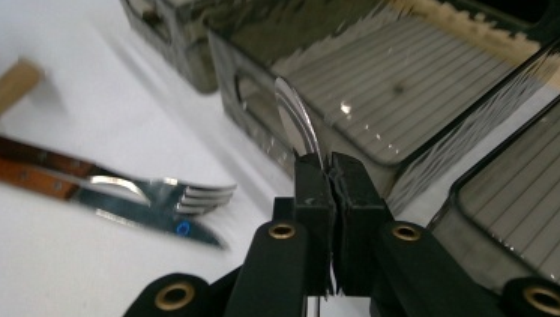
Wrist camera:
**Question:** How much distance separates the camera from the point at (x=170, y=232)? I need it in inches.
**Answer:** 7.7

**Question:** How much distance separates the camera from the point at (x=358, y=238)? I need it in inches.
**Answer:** 2.9

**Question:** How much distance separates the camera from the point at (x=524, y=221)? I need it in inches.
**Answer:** 7.6

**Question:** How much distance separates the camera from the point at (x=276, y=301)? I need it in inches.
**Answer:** 2.0

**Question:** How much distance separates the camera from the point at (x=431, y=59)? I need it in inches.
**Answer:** 11.7

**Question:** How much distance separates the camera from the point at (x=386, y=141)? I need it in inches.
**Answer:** 9.3

